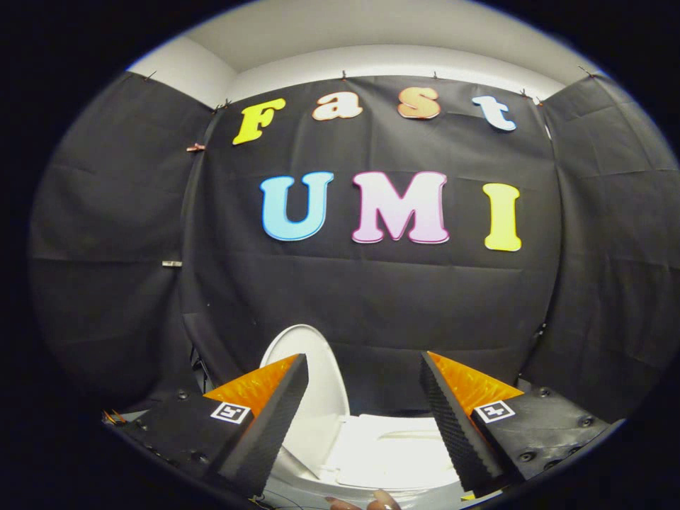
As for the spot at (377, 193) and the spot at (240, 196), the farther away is the spot at (240, 196).
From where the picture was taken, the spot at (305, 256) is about 94.7 centimetres away.
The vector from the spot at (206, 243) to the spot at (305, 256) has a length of 61.6 centimetres.
